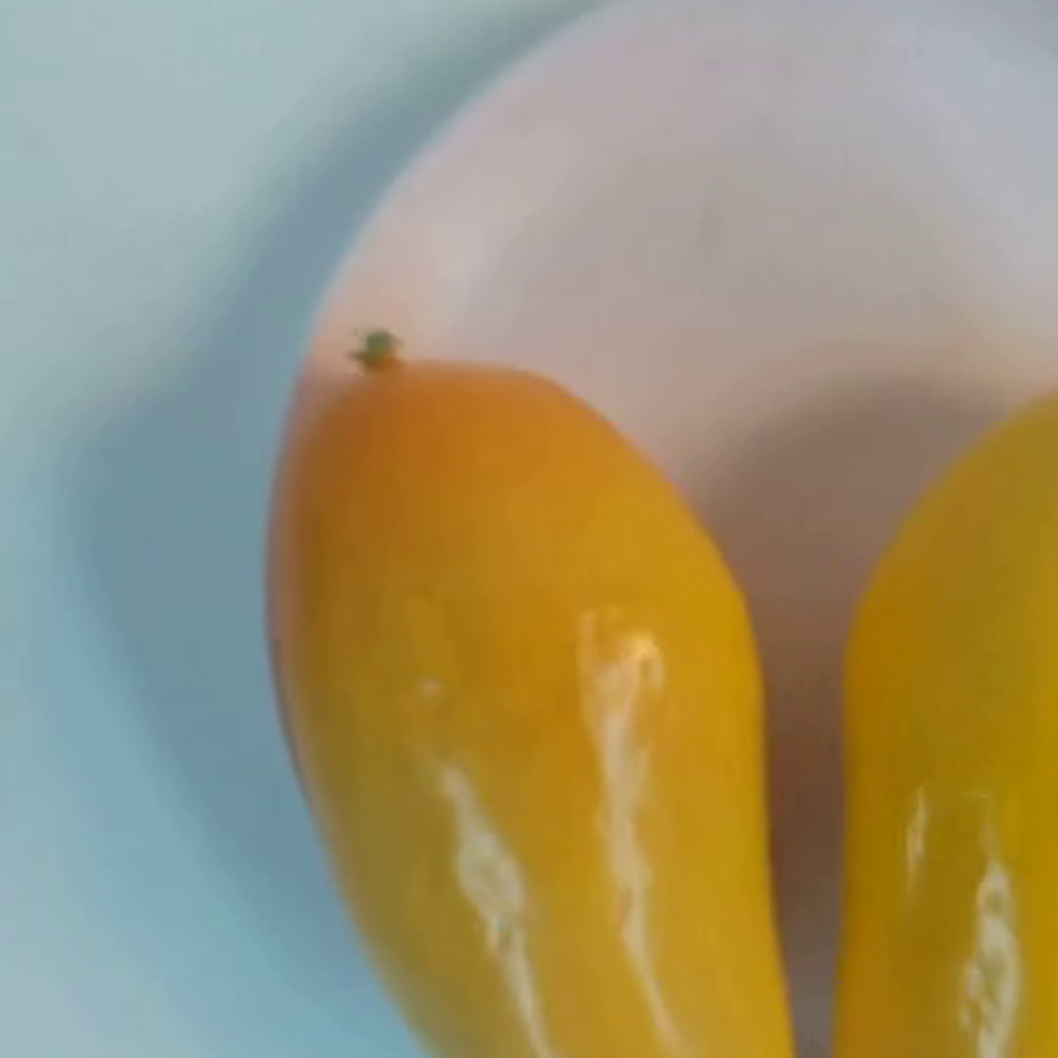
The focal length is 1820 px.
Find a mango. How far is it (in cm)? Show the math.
Location: (519, 662)
Endpoints: (302, 773), (758, 735)
Apparent size = sqrt((758 - 302)**2 + (773 - 735)**2) = 458 px
Physical size ~ 6.4 cm
Depth = focal length * physical size / apparent size = 1820 * 6.4 / 458 = 25.4 cm
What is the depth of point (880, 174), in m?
0.28
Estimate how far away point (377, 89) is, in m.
0.29
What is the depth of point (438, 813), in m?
0.24
